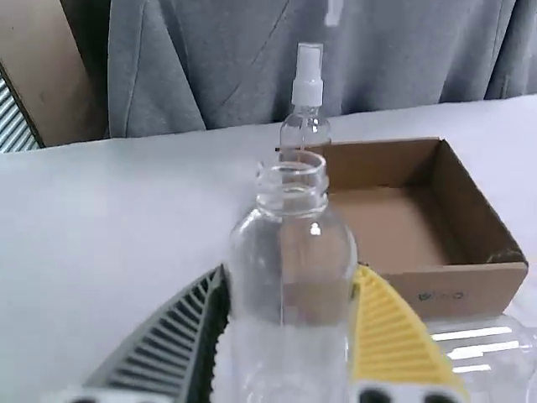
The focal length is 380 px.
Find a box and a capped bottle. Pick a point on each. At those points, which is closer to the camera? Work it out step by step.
Box: pixel (394, 222), depth ≈ 40.4 cm
Capped bottle: pixel (304, 114), depth ≈ 32.0 cm
Compare the depths: 32.0 < 40.4
Answer: capped bottle
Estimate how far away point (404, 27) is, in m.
0.510
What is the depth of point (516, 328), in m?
0.299
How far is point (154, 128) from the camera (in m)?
0.563
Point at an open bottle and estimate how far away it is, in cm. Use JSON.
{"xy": [289, 252], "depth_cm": 11.7}
